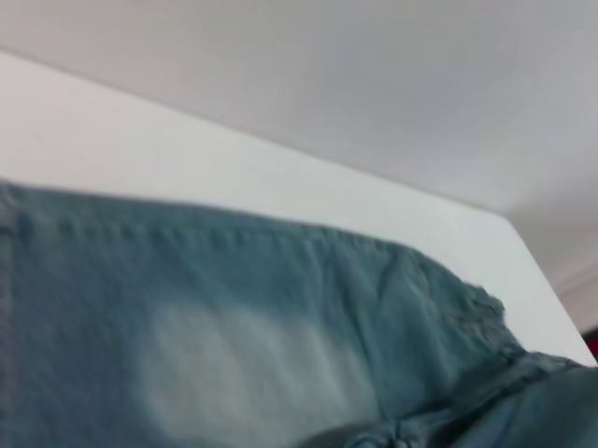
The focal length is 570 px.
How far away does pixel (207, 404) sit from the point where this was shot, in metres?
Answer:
Around 0.286 m.
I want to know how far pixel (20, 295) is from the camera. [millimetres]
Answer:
Around 251 mm.
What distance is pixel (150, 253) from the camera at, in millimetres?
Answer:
Around 315 mm.
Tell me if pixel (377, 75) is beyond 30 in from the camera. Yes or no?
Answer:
No.
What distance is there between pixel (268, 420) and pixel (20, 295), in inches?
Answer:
Around 5.5 in.
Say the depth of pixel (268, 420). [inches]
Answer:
Around 12.0 in.
